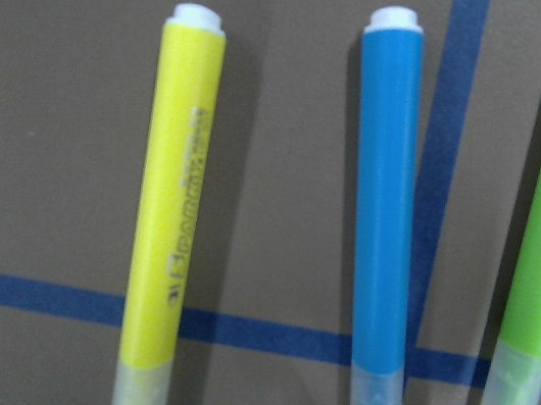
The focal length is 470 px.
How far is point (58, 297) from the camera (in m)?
0.141
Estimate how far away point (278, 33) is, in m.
0.130
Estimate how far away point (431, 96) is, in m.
0.133
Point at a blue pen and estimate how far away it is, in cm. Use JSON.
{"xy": [393, 38], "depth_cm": 11.6}
